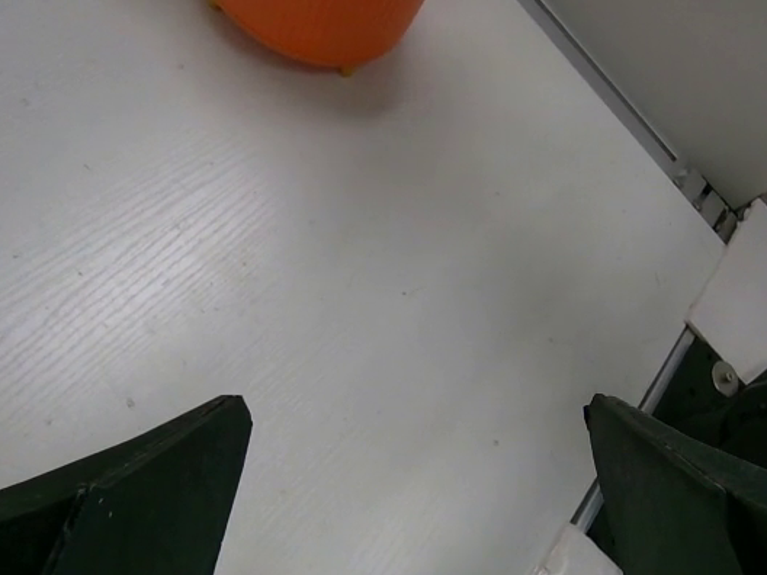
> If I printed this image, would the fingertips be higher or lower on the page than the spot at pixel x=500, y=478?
Higher.
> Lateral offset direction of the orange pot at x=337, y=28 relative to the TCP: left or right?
Left.
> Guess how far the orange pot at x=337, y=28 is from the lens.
33.2 cm.
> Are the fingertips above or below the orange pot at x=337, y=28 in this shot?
Below.
